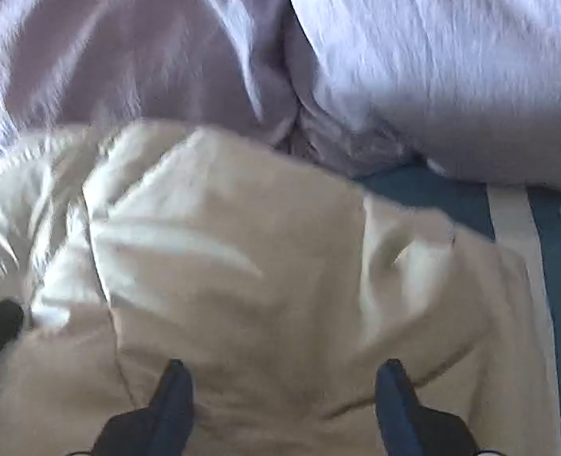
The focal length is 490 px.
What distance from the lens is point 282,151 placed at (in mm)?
340

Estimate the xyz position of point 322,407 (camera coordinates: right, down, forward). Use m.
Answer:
(0.012, 0.050, 0.131)

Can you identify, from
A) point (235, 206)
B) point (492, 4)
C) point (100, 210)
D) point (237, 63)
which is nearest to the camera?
point (235, 206)

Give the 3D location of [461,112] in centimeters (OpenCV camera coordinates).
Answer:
(9.9, -6.5, 25.3)

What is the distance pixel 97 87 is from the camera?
30.0 centimetres

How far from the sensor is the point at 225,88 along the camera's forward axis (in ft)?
1.022

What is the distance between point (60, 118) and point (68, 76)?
29 mm

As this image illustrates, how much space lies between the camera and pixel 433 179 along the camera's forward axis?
1.062 ft

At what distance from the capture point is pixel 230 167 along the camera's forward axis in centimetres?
17.1

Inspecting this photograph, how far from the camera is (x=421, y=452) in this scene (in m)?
0.079

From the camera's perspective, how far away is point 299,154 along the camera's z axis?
341 mm

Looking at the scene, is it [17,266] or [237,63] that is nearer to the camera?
[17,266]

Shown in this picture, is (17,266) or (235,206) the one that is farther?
(17,266)

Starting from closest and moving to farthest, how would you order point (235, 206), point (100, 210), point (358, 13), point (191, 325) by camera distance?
1. point (191, 325)
2. point (235, 206)
3. point (100, 210)
4. point (358, 13)

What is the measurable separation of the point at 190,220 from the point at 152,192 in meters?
0.025

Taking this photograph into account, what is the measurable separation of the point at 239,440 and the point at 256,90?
239 mm

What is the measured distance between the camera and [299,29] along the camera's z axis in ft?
0.945

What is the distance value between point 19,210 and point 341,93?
194 millimetres

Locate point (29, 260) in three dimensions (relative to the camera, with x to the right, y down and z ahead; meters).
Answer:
(-0.107, 0.013, 0.192)

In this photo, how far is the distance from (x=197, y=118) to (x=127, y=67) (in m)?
0.058

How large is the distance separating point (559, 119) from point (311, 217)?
167mm

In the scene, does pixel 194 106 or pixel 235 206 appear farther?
pixel 194 106

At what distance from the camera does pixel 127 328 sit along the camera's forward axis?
0.458 ft
